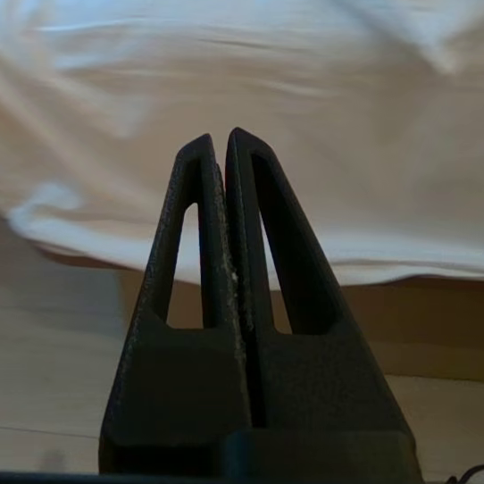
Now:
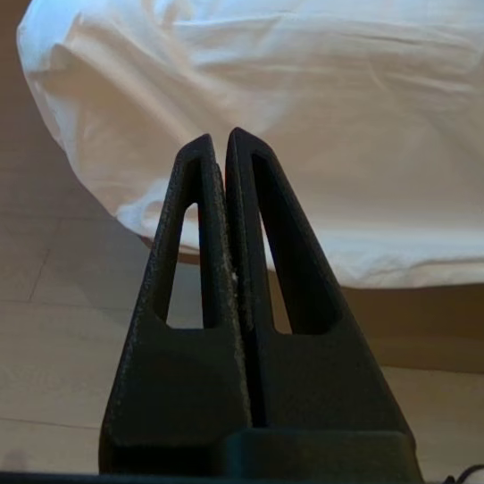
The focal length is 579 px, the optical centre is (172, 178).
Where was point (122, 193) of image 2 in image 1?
[10, 196]
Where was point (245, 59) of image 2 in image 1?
[104, 63]
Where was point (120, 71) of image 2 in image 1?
out of view
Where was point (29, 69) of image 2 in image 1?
out of view
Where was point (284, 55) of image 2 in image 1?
[140, 60]
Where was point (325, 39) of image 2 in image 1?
[177, 44]
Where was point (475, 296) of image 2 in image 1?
[366, 296]
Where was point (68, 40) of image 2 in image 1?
out of view
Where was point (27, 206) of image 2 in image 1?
out of view
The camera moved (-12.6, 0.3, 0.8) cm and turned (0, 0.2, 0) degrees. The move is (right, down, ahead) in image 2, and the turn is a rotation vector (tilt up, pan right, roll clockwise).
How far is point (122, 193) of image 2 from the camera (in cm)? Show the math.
Same point in image 1: (10, 196)
Lens distortion: small
Without the rotation = (10, 196) rotated by (0, -0.2, 0) degrees = (8, 196)
Disparity in x = 8 - 122 = -114 px
Pixels from centre = 8 - 172 = -164 px
Depth = (focal length × move right - pixels from centre × move ahead) / disparity = (579 × (-12.6) - (-164) × 0.8) / (-114) = (-7295.4 - (-131.2)) / (-114) = -7164.2 / (-114) = 62.8 cm
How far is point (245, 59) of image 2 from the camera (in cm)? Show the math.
Same point in image 1: (104, 63)
Lens distortion: small
Without the rotation = (104, 63) rotated by (0, -0.2, 0) degrees = (102, 63)
Disparity in x = 102 - 245 = -143 px
Pixels from centre = 102 - 172 = -70 px
Depth = (focal length × move right - pixels from centre × move ahead) / disparity = (579 × (-12.6) - (-70) × 0.8) / (-143) = (-7295.4 - (-56)) / (-143) = -7239.4 / (-143) = 50.6 cm
